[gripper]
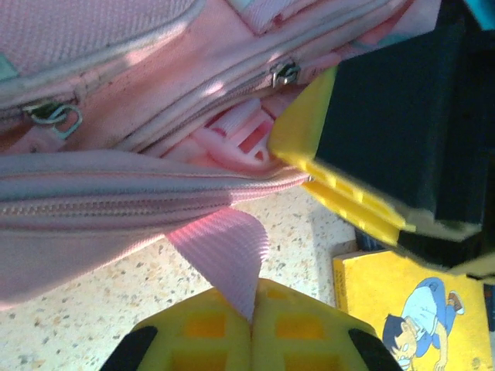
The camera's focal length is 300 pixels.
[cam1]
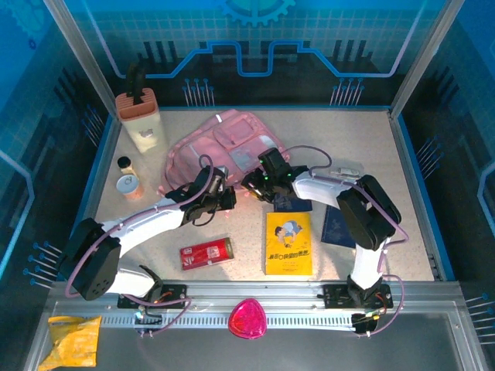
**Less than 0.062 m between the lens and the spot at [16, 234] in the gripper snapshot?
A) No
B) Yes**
A) No

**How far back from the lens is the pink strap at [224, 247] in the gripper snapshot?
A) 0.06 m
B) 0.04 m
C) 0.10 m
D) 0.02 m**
C) 0.10 m

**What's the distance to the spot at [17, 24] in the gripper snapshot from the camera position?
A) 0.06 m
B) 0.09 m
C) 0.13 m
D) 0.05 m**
B) 0.09 m

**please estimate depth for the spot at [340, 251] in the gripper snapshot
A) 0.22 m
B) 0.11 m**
A) 0.22 m

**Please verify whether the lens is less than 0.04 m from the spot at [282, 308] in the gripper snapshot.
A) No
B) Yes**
A) No

